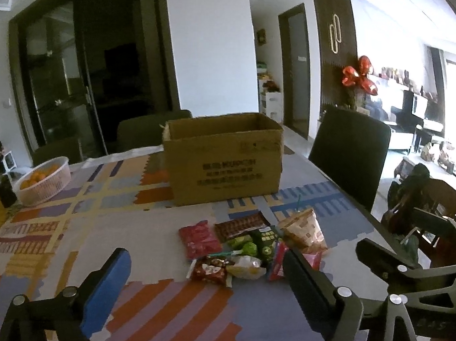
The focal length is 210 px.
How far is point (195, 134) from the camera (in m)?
0.492
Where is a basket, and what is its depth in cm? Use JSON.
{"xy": [48, 187], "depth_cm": 53.0}
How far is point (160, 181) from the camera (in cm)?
54.4
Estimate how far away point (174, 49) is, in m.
1.185
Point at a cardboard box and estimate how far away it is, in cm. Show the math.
Pixel: (224, 157)
Edges: (166, 163), (282, 151)
Apparent size = sqrt((282 - 166)^2 + (163 - 151)^2) = 117 px
Real size: about 22.7 cm
Distance = focal length * real size / apparent size = 210 * 22.7 / 117 = 40.7 cm
